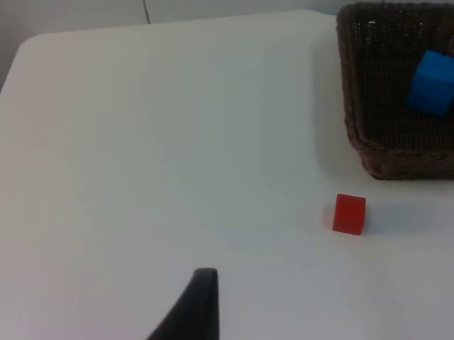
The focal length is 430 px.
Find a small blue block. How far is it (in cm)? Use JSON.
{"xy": [430, 95], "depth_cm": 51.9}
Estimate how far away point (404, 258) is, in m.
0.435
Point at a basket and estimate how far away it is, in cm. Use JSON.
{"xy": [401, 142], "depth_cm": 52.0}
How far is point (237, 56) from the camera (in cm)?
66.3
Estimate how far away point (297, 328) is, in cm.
39.7
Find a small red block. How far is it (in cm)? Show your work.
Location: (350, 207)
Edge pixels: (347, 232), (352, 196)
Span in the image = √((352 − 347)² + (232 − 196)²) = 36 px
Real span ≈ 3.8 cm
Distance = focal length × real span / span in the image = 430 × 3.8 / 36 = 45.4 cm
